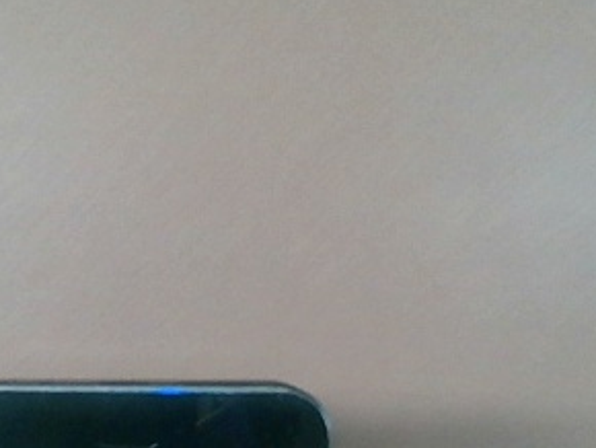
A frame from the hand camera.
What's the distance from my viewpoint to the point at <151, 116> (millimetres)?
Roughly 178 millimetres.
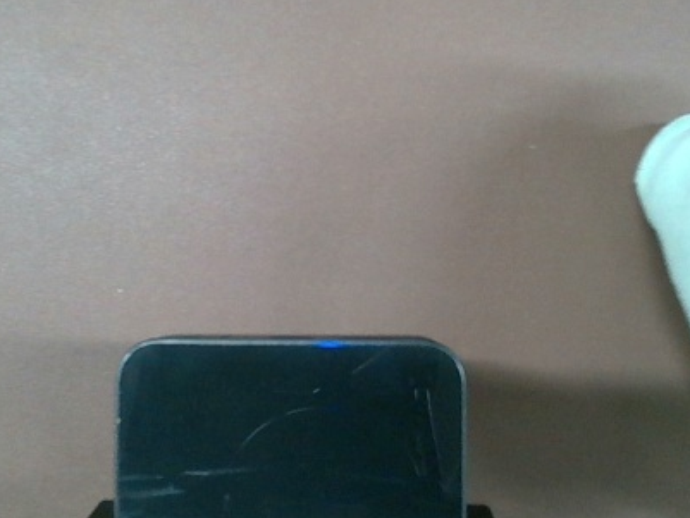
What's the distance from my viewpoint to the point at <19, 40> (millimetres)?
Roughly 196 millimetres.
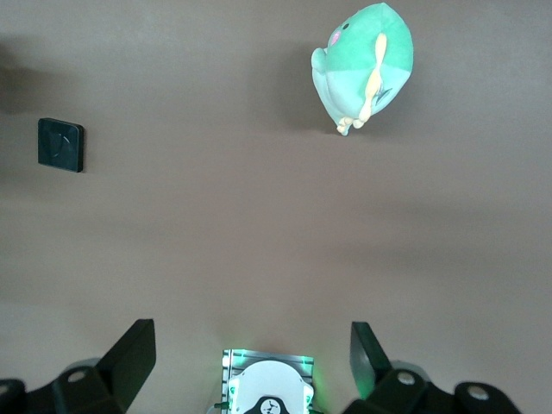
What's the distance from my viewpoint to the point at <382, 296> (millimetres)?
Roughly 659 millimetres.
